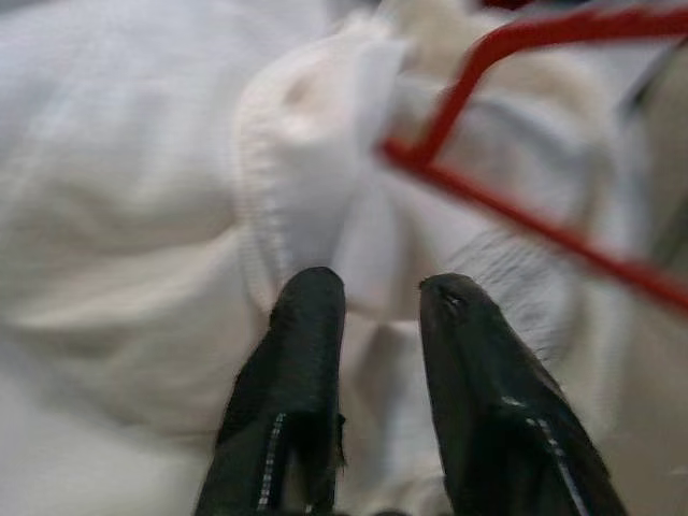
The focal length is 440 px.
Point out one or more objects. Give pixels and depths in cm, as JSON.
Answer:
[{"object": "white fabric", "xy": [160, 161], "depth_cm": 8.9}]

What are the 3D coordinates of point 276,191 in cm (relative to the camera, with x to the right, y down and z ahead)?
(-1.5, -1.5, 9.4)

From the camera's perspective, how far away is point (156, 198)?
0.088m

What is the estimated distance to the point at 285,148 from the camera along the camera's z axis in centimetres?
9.3

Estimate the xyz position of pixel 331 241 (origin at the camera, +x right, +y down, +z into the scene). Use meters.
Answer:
(-0.004, -0.004, 0.103)

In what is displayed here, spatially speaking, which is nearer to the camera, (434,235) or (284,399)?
(284,399)

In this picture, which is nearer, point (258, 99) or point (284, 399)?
point (284, 399)

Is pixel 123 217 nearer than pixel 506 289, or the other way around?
pixel 123 217

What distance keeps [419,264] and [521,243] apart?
1.49 inches

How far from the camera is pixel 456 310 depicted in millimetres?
79

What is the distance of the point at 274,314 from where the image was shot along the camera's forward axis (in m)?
0.080

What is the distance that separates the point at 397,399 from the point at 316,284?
4.8cm

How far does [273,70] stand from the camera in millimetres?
106

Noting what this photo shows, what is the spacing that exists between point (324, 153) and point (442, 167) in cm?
3.9

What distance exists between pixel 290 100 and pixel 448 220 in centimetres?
5.7

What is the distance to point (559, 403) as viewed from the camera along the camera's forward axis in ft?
0.200

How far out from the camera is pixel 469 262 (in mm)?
129

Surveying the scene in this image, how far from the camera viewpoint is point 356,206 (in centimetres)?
10.7
